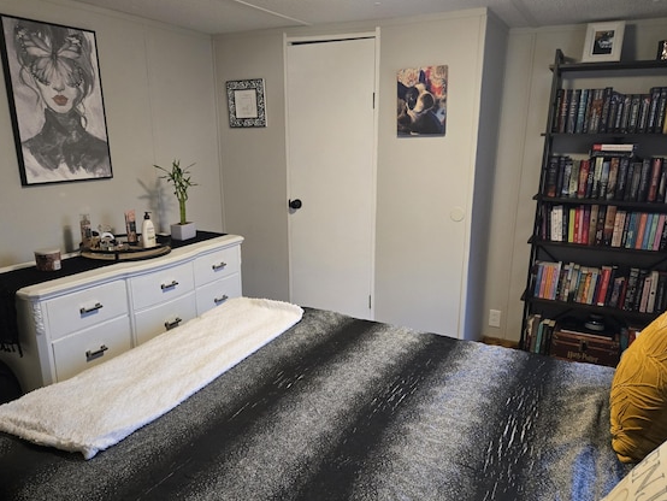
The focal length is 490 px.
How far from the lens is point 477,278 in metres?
3.48

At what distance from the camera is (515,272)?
3591mm

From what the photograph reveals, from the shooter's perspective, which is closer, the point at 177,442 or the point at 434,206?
the point at 177,442

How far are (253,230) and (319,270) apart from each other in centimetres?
63

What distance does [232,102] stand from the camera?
371 centimetres

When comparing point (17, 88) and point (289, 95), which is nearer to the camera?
point (17, 88)

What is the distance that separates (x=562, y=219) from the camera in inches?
123

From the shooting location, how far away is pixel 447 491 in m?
1.20

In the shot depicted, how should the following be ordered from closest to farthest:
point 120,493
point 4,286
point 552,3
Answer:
point 120,493 < point 4,286 < point 552,3

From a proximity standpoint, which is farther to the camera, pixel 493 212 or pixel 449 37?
pixel 493 212

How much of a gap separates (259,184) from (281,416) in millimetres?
2496

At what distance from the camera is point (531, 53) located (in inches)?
129

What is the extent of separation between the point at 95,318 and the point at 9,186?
0.82m

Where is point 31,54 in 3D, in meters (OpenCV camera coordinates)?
(-1.55, -1.01, 2.53)

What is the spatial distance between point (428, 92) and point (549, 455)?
233cm

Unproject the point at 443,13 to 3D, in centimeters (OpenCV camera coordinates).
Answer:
(65, -140, 296)

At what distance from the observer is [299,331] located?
2148 millimetres

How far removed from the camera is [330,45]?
130 inches

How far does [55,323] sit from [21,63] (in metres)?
1.34

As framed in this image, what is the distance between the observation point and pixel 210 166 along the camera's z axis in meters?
3.78

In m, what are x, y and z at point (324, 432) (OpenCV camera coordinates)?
(-0.03, 0.53, 1.43)

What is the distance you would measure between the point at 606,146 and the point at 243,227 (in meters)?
2.55

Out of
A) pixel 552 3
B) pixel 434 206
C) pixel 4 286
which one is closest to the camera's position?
pixel 4 286
